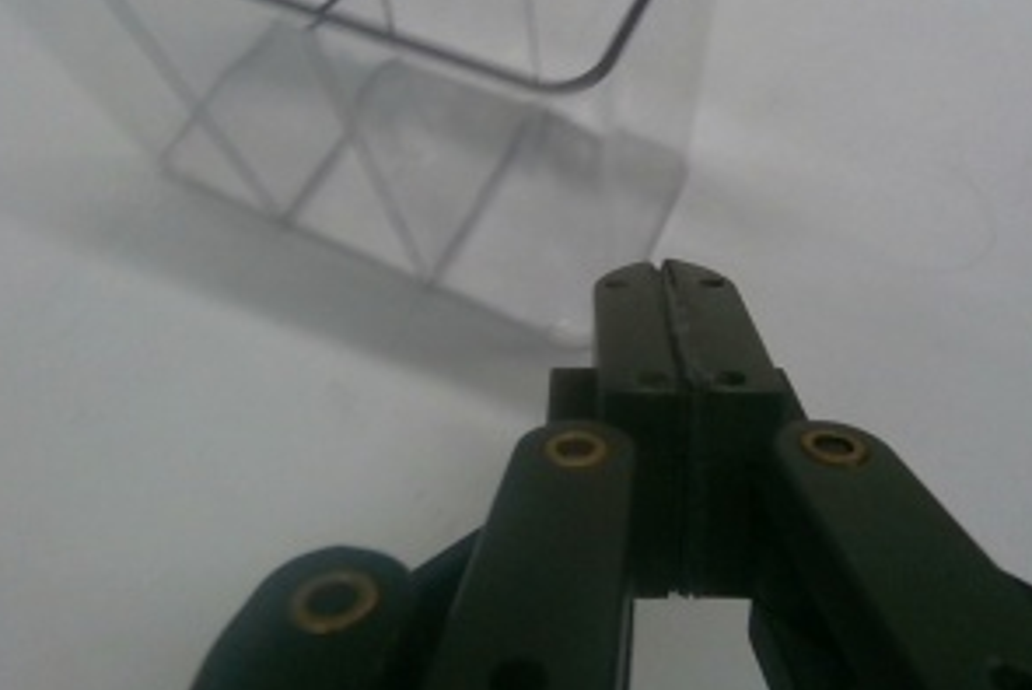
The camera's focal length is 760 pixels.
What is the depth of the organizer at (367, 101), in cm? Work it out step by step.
Physical span ≈ 15.7 cm
Edges: (110, 101), (694, 101)
Span in pixels = 694 - 110 = 584 px
Distance = focal length · physical span / span in pixels = 760 · 15.7 / 584 = 20.4 cm
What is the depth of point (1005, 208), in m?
0.18
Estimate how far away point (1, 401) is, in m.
0.17
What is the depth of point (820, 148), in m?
0.19
